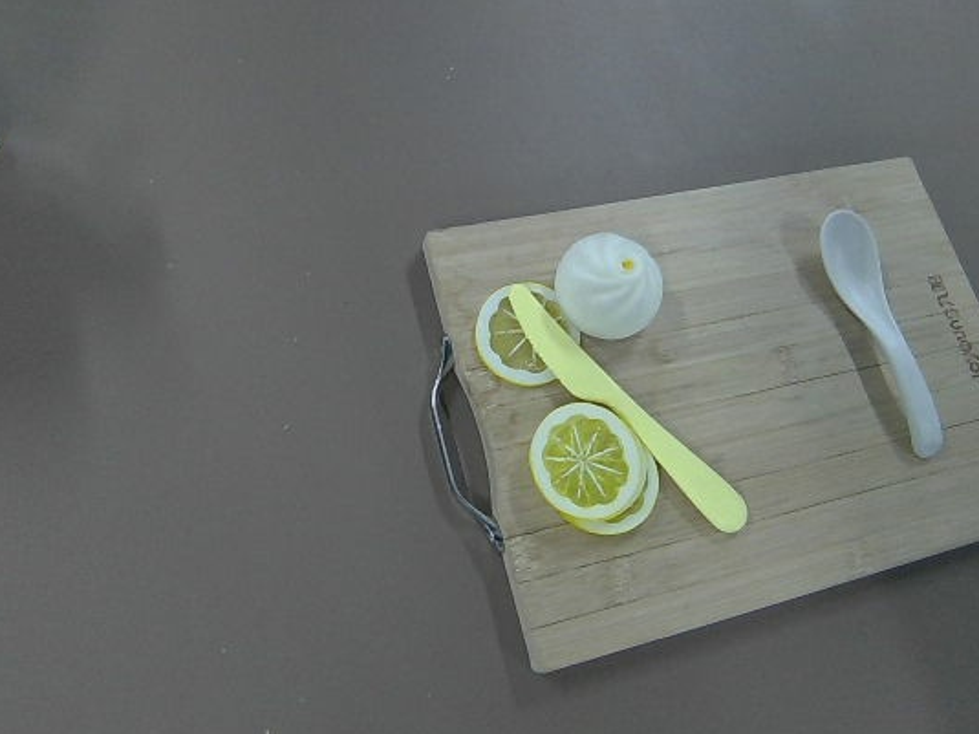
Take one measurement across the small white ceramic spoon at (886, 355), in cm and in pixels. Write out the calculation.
Real span: about 15.1 cm
Endpoints: (834, 211), (923, 455)
Span in pixels = sqrt((923 - 834)^2 + (455 - 211)^2) = 260 px
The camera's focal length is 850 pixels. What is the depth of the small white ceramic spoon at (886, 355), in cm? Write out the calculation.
Depth = focal length * real span / span in pixels = 850 * 15.1 / 260 = 49.4 cm
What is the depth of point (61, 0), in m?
0.51
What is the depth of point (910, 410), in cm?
48.3
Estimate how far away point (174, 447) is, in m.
0.43
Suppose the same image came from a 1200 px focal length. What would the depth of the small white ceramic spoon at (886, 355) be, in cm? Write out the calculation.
Depth = focal length * real span / span in pixels = 1200 * 15.1 / 260 = 69.7 cm
